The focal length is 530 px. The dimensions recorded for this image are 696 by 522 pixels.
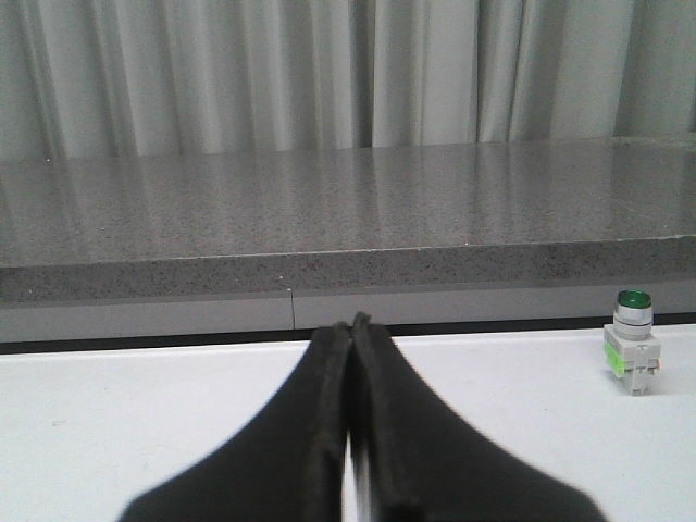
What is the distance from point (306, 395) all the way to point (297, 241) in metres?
0.461

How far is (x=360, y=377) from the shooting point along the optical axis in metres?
0.102

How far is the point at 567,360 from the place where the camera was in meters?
0.492

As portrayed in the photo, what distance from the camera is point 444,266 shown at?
517 mm

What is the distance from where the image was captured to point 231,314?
53.4 centimetres

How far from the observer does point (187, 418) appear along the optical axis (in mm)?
435

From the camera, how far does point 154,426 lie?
426 millimetres

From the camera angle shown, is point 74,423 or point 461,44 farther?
point 461,44

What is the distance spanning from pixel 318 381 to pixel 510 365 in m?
0.431

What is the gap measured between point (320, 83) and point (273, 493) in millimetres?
1122

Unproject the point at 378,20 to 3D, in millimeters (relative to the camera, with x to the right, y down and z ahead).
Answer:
(59, -424, 1048)

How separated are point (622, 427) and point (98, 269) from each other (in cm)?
47.1

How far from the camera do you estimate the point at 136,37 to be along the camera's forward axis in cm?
105.5

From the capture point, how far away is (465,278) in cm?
52.1

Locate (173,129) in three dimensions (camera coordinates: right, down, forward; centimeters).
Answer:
(-37.4, -22.8, 114.2)

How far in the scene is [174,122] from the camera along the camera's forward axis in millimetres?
1140

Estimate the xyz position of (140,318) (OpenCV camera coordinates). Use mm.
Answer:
(-210, 82, 542)

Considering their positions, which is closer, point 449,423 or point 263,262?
point 449,423

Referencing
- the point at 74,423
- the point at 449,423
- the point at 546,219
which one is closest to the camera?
the point at 449,423

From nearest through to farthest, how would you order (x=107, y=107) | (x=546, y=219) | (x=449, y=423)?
(x=449, y=423), (x=546, y=219), (x=107, y=107)

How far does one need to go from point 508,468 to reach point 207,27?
1.116 m

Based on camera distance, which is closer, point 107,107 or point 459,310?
point 459,310

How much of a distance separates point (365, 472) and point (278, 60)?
3.525 feet
